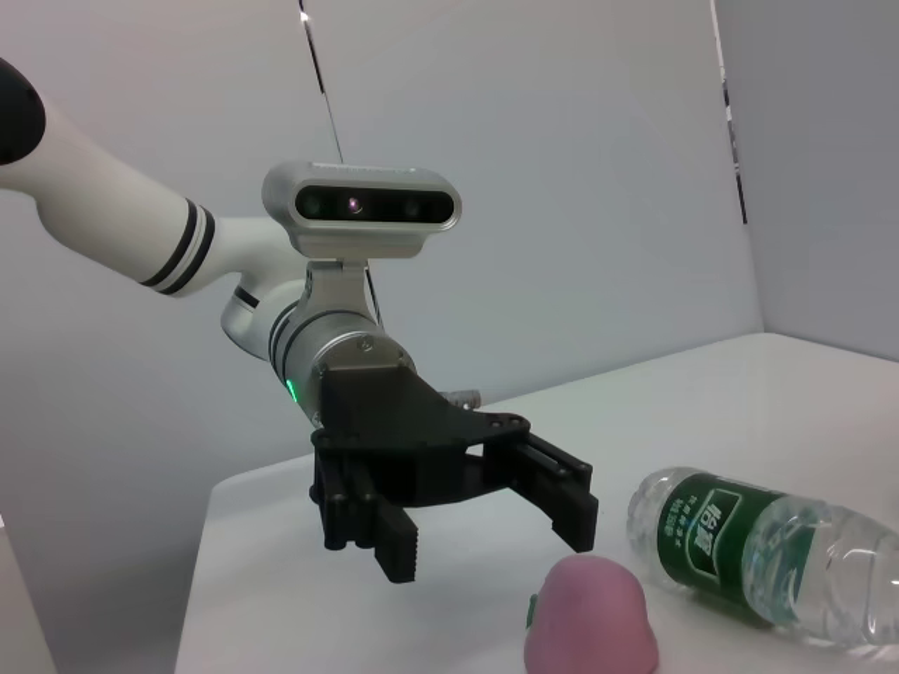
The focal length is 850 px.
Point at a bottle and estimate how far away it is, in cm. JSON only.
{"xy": [767, 556], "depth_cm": 38.2}
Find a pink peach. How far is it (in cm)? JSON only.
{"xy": [589, 618], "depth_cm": 37.4}
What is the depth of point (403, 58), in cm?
81.3
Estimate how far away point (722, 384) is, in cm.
78.4
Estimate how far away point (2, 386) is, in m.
0.791
